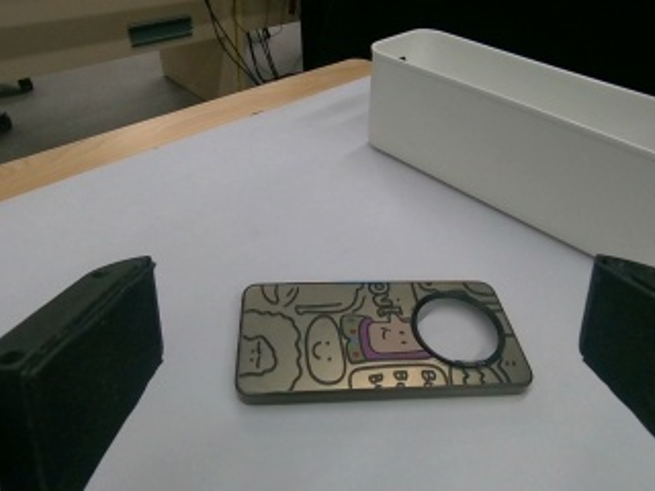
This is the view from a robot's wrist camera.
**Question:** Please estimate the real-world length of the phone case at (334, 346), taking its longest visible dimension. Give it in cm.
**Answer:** around 16.0 centimeters

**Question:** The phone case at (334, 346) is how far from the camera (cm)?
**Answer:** around 25.1 centimeters

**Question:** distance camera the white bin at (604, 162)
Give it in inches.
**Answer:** around 11.5 inches

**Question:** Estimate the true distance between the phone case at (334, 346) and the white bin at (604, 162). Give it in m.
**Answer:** around 0.216 meters

